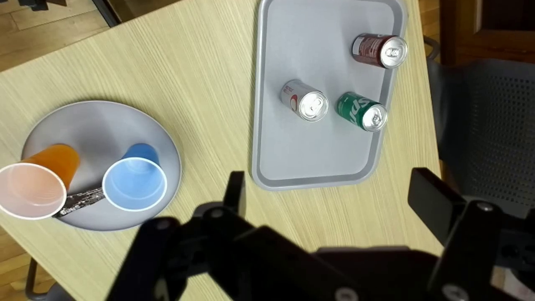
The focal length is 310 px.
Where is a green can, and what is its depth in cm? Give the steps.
Location: (361, 110)
Edges: (356, 125), (367, 98)
Size in the image = sqrt((367 - 356)^2 + (125 - 98)^2) = 29 px
Physical size: about 5.4 cm
Depth = focal length * physical size / size in the image = 310 * 5.4 / 29 = 57.7 cm
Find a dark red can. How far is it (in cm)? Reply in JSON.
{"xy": [380, 50], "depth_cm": 52.4}
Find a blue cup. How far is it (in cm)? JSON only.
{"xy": [135, 182], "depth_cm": 55.1}
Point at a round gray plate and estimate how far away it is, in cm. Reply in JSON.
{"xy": [93, 121], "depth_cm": 53.5}
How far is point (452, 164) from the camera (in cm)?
100.6
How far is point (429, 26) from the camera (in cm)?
146.8
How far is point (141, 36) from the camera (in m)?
0.51
